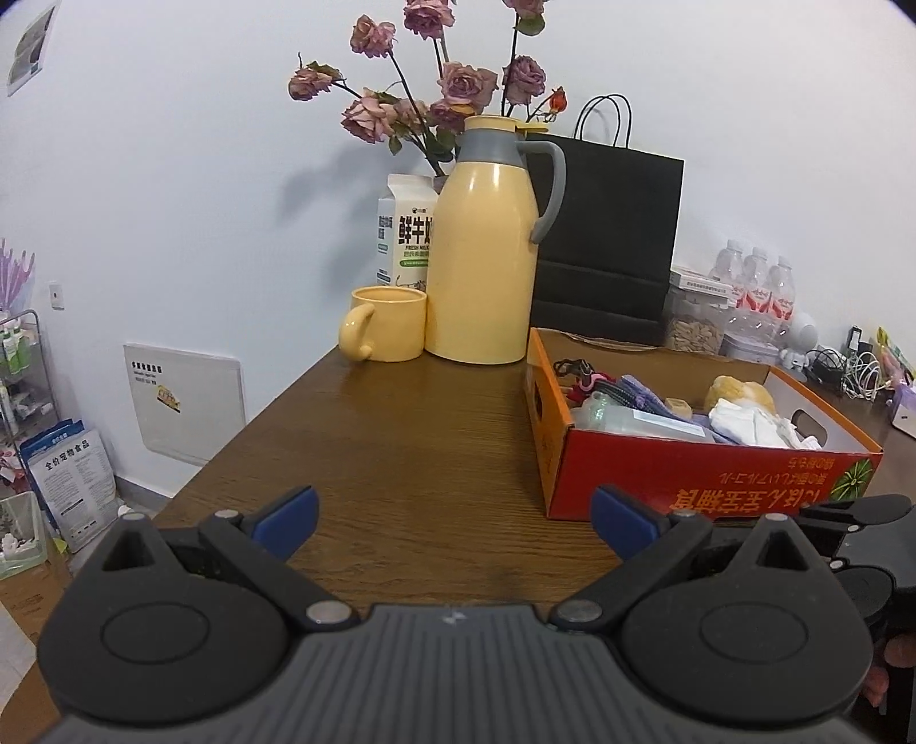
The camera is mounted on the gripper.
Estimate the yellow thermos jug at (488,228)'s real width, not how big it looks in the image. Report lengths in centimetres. around 12.9 centimetres
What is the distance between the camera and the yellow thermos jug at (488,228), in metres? around 0.471 metres
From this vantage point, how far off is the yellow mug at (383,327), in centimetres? around 49.7 centimetres
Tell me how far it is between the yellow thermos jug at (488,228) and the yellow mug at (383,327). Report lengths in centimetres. around 16.8 centimetres
